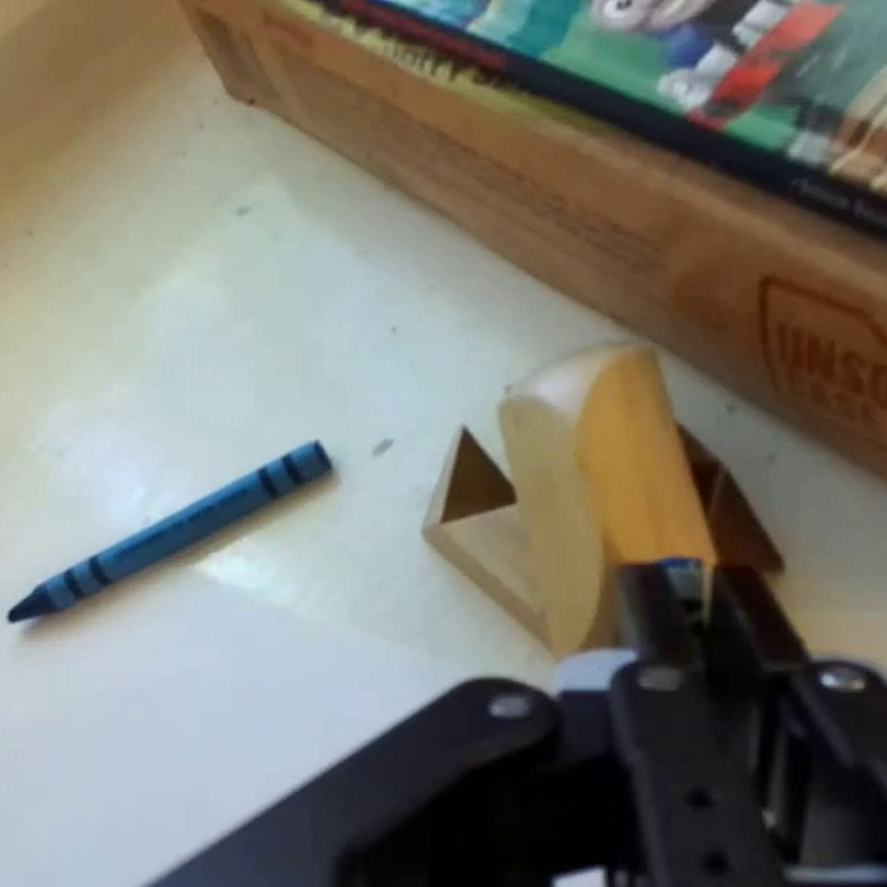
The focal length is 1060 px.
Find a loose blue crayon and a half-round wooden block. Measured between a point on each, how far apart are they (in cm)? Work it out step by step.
Loose blue crayon: pixel (169, 533), depth ≈ 25.0 cm
Half-round wooden block: pixel (629, 462), depth ≈ 17.3 cm
Gap across the image ≈ 10.0 cm
Depth gap = 25.0 - 17.3 = 7.7 cm
Distance = sqrt(gap across the image^2 + depth gap^2) = sqrt(10.0^2 + 7.7^2) = 12.6 cm
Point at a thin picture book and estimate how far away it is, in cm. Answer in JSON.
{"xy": [861, 128], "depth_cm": 18.0}
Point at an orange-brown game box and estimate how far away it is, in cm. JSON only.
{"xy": [658, 259], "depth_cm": 21.2}
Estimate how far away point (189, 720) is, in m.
0.231
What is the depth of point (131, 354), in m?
0.297
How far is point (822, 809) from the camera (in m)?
0.117
